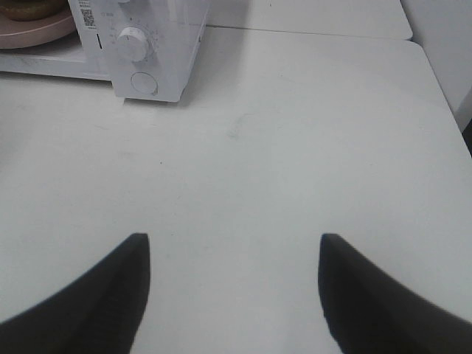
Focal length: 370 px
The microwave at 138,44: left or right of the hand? Left
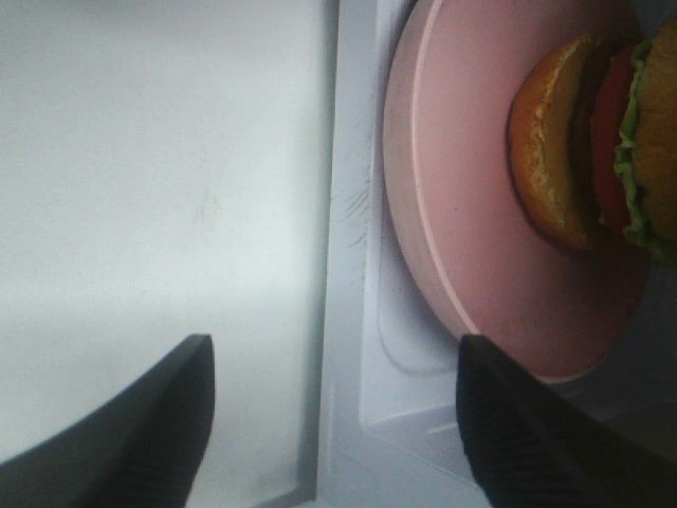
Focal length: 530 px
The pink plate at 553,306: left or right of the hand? Right
